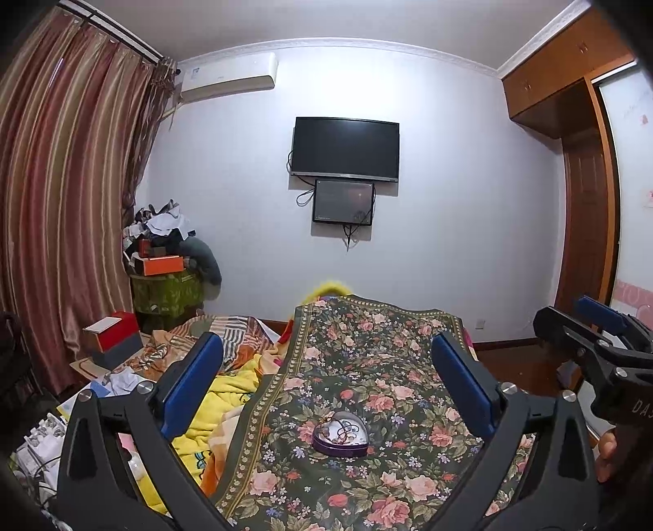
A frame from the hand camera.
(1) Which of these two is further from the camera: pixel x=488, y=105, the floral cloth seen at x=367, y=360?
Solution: Pixel x=488, y=105 is further.
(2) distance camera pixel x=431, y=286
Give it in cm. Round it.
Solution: Its depth is about 176 cm.
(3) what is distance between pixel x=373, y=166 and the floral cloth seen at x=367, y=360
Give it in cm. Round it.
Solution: ~129 cm
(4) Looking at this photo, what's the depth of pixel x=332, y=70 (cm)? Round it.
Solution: Looks like 155 cm.
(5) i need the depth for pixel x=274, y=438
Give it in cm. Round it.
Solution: Depth: 38 cm.
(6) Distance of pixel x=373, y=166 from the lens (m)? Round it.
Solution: I'd say 1.59 m.
